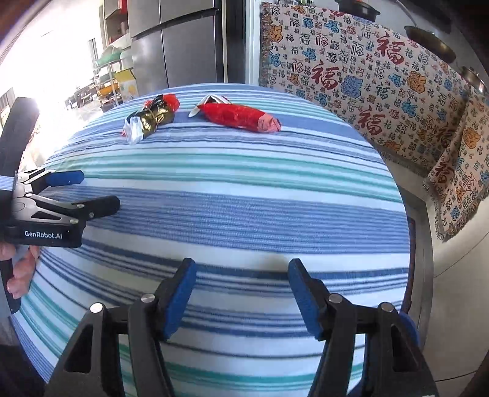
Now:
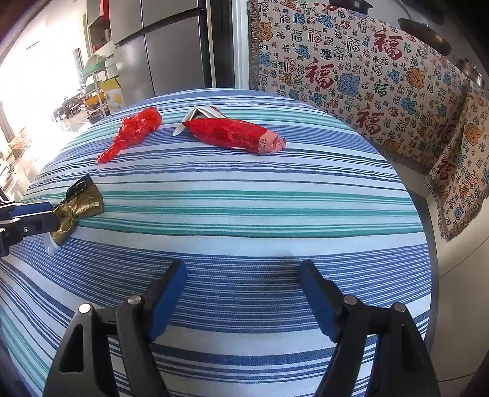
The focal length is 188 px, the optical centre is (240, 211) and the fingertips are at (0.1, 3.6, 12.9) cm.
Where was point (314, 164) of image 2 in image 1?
[303, 142]
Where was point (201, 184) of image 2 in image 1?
[210, 150]
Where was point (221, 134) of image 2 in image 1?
[228, 116]
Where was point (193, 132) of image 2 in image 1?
[206, 113]
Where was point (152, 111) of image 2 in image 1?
[170, 96]
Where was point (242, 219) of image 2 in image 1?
[240, 184]
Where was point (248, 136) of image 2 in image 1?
[249, 118]
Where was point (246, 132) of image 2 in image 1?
[248, 114]
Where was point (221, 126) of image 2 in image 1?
[229, 109]
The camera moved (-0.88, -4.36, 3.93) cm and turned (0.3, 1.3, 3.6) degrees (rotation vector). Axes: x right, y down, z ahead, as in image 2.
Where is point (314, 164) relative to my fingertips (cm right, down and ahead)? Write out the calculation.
Same point in image 1: (303, 142)
Lens distortion: too large to triangulate
Depth by eye ~ 19.2 cm
Right of the camera ~ 8.2 cm
Down from the camera ~ -5.3 cm
Offset = (right, down, depth) - fingertips = (8.2, -5.3, 19.2) - (0.1, 3.6, 12.9) = (8.1, -8.9, 6.3) cm
Would the fingertips close on that exact spot? no
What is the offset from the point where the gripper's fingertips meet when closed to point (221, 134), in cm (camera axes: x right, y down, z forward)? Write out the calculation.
Same point in image 1: (228, 116)
Lens distortion: too large to triangulate
Depth by eye ~ 19.5 cm
Right of the camera ~ -2.1 cm
Down from the camera ~ -8.6 cm
Offset = (right, down, depth) - fingertips = (-2.1, -8.6, 19.5) - (0.1, 3.6, 12.9) = (-2.2, -12.2, 6.6) cm
Would the fingertips close on that exact spot? no
